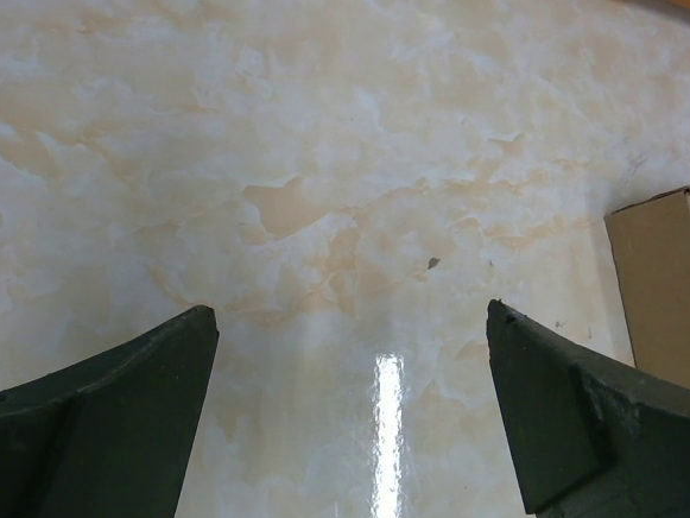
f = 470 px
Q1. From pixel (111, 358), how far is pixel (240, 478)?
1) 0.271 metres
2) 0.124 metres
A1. 2

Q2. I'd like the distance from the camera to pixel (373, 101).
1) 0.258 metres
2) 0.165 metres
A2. 1

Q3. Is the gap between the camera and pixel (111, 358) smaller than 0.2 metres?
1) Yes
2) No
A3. 1

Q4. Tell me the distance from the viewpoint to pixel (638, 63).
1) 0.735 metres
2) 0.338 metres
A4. 2

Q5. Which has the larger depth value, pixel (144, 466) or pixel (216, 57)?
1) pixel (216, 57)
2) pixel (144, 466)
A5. 1

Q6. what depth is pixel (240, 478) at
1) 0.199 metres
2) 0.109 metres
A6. 1

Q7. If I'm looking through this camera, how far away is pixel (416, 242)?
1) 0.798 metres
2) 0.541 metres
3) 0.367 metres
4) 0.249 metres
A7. 4

